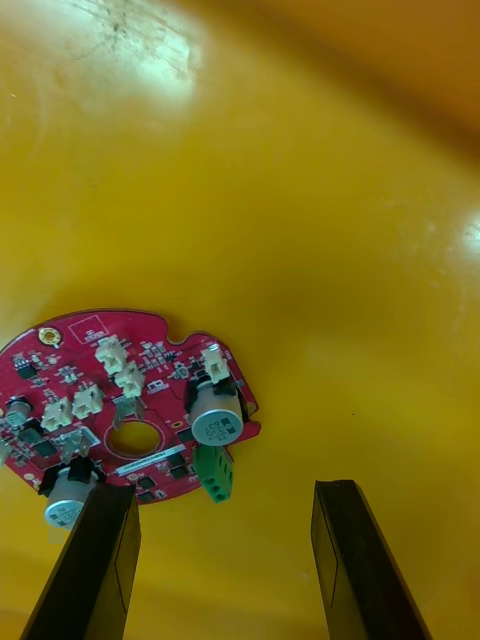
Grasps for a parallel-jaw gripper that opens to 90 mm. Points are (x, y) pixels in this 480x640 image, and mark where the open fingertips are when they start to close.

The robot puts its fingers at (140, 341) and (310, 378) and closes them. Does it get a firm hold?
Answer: No

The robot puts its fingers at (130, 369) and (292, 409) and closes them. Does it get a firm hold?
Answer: Yes

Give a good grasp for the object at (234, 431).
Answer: [[145, 374], [277, 411]]

